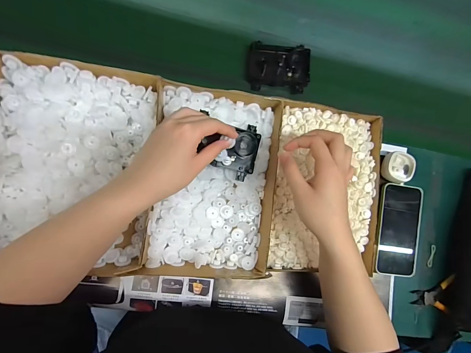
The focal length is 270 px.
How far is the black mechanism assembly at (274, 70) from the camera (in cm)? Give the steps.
Opposite edges: (245, 67), (310, 67)
Actual size across the line of sight: about 11.0 cm
Size in pixels = 310 - 245 = 65 px
Distance from the camera = focal length * actual size / size in pixels = 270 * 11.0 / 65 = 45.7 cm
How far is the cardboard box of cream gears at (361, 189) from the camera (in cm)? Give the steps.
Opposite edges: (326, 107), (311, 270)
Actual size across the line of sight: about 27.0 cm
Size in pixels = sqrt((326 - 311)^2 + (270 - 107)^2) = 164 px
Distance from the camera = focal length * actual size / size in pixels = 270 * 27.0 / 164 = 44.5 cm
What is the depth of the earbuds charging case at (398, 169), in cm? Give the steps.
Opposite edges: (380, 168), (415, 167)
Actual size across the line of sight: about 6.2 cm
Size in pixels = sqrt((415 - 380)^2 + (168 - 167)^2) = 35 px
Distance from the camera = focal length * actual size / size in pixels = 270 * 6.2 / 35 = 47.8 cm
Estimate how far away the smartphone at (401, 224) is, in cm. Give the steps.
Opposite edges: (402, 185), (394, 276)
Actual size across the line of sight: about 16.6 cm
Size in pixels = sqrt((402 - 394)^2 + (276 - 185)^2) = 91 px
Distance from the camera = focal length * actual size / size in pixels = 270 * 16.6 / 91 = 49.3 cm
